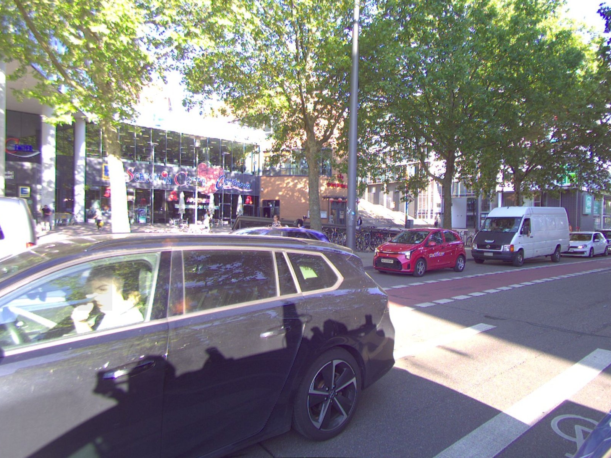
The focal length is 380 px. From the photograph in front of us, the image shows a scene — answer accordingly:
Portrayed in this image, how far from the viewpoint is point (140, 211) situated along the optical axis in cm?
3898

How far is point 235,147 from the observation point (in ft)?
163

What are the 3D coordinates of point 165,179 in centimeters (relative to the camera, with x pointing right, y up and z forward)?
(-1458, 497, 4005)

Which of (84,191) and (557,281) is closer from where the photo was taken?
(557,281)

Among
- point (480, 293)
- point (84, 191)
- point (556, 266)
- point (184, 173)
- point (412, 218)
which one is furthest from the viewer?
point (412, 218)

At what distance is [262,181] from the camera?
4658 cm

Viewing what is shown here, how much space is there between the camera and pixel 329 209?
4531 cm

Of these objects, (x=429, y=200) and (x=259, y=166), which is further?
(x=429, y=200)

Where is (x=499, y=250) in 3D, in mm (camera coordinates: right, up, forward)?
(7870, -829, 15194)

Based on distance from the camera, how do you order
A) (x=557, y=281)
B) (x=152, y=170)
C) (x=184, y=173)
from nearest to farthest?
(x=557, y=281) → (x=152, y=170) → (x=184, y=173)

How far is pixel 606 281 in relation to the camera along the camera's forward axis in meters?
10.5

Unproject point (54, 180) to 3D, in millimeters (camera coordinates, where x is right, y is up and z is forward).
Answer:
(-18129, 3386, 27807)

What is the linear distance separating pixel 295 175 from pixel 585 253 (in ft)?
100

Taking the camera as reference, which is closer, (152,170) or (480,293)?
(480,293)

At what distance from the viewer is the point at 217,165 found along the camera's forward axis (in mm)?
43381

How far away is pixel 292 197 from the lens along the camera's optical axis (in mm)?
45160

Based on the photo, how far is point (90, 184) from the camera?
118 feet

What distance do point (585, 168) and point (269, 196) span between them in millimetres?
32663

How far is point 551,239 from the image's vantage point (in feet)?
55.4

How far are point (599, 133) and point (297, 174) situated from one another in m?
28.7

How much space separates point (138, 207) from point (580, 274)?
3756 centimetres

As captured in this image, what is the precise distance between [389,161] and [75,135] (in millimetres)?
27874

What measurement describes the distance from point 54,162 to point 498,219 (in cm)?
2924
